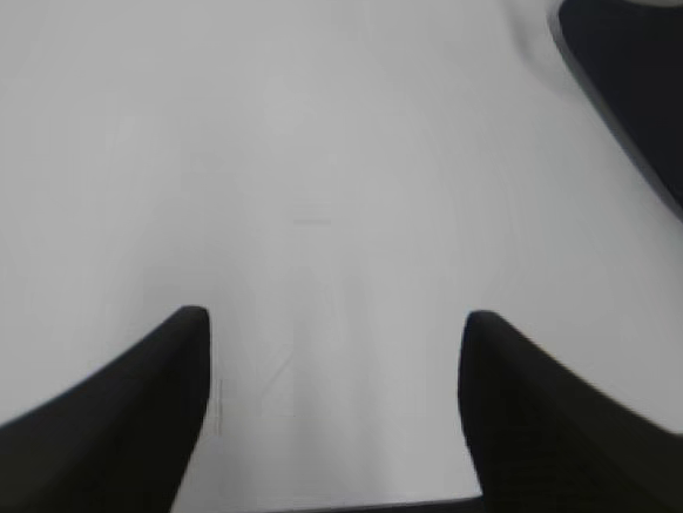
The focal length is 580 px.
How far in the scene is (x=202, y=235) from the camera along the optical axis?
38.6 centimetres

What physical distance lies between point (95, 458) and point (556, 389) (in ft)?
0.211

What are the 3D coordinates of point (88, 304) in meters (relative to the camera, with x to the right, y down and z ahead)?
(-0.155, 0.029, 0.355)

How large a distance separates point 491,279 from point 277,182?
16.2cm

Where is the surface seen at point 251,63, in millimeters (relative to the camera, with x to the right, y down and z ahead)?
(-73, -156, 461)

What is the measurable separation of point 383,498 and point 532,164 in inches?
10.02

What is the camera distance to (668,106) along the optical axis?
1.352ft

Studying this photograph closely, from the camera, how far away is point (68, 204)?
38.7 centimetres

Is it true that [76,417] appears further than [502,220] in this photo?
No

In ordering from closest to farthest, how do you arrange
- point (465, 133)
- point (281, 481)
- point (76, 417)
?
point (76, 417)
point (281, 481)
point (465, 133)

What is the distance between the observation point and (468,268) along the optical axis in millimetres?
385

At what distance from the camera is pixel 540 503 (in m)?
0.086

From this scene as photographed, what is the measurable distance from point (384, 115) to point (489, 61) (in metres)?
0.109

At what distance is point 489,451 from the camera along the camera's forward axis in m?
0.106

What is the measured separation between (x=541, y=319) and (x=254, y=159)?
225mm

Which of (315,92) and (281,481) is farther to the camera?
(315,92)

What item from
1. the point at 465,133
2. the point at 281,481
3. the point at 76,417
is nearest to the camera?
the point at 76,417

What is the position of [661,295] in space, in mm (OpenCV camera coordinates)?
(205, 24, 379)

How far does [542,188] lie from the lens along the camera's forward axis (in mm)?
418

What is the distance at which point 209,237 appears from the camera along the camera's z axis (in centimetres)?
38.5

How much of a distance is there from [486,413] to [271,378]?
25.0 centimetres

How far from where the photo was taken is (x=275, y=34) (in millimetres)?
477
